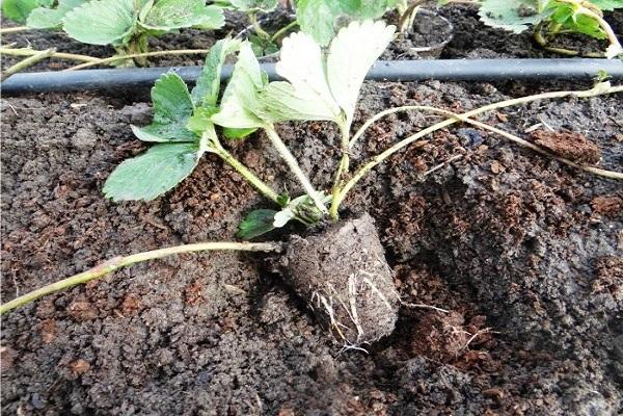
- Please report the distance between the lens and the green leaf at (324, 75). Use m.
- ~0.409 meters
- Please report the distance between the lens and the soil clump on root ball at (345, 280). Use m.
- ~0.435 meters
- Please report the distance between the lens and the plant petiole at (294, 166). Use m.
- ~0.433 meters
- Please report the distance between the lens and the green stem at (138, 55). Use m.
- ~0.559 meters
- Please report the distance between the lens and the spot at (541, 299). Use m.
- ~0.426 meters
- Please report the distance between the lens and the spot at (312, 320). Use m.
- ~0.445 meters
